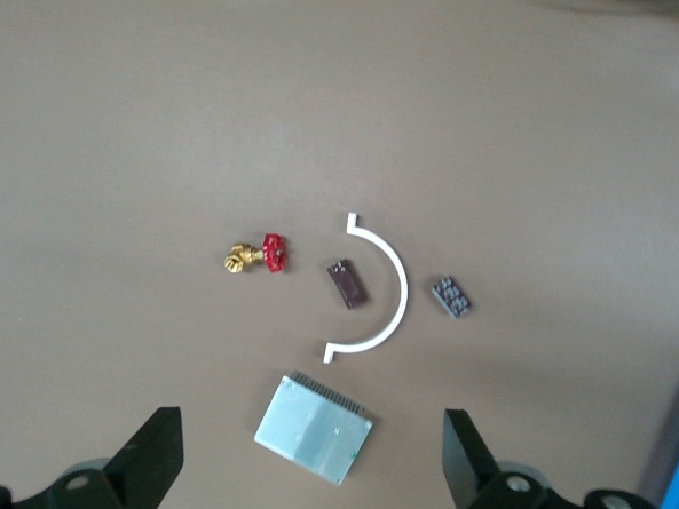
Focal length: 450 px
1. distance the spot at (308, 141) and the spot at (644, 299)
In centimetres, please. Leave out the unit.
46.7
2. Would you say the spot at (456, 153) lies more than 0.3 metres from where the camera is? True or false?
True
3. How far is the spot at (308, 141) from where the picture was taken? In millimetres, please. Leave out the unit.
588
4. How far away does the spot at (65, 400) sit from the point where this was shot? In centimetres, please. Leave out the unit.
65.3
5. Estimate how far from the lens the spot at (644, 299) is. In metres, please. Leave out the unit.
0.543
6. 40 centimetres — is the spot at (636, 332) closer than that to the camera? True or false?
False
